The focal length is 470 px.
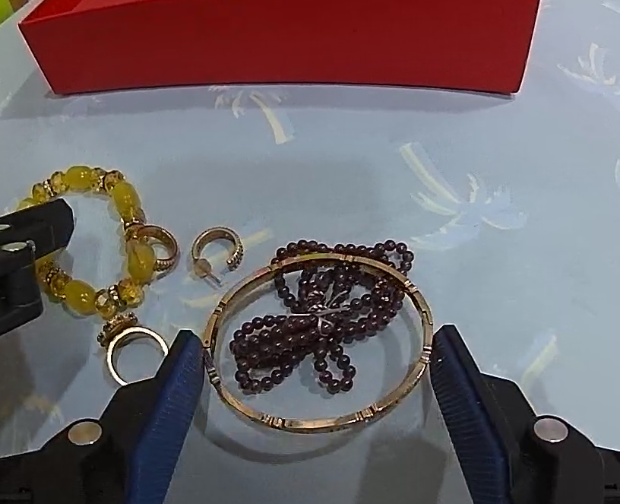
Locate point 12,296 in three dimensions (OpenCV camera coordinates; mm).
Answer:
(-76, 12, 103)

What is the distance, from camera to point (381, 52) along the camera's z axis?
7.03 inches

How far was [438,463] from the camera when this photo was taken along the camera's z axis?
114 mm

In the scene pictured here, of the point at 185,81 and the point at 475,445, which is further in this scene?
the point at 185,81

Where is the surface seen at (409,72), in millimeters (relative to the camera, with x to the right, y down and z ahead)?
(42, -75, 185)

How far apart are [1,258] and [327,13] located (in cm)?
14.2

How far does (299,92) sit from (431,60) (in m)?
0.059

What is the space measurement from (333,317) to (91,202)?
0.363 ft

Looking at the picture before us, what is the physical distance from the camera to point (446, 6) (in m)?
0.154

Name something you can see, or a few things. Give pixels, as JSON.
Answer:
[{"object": "dark bead strand", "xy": [316, 313]}]

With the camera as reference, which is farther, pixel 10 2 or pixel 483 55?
pixel 10 2

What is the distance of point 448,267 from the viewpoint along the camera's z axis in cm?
14.5

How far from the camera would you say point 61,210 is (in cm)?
16.0

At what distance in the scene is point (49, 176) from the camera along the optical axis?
0.189 meters

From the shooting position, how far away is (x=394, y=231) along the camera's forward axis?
15.5cm

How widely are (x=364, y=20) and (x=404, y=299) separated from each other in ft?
0.350

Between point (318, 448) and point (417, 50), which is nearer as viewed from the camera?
point (318, 448)

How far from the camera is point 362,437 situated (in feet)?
0.396
